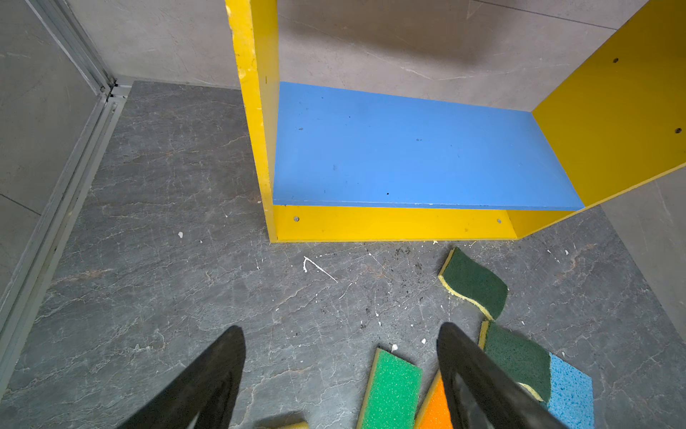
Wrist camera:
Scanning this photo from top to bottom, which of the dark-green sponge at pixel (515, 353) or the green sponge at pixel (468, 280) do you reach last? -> the dark-green sponge
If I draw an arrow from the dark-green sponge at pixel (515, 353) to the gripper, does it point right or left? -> left
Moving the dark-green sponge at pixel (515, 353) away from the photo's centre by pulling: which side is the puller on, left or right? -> right
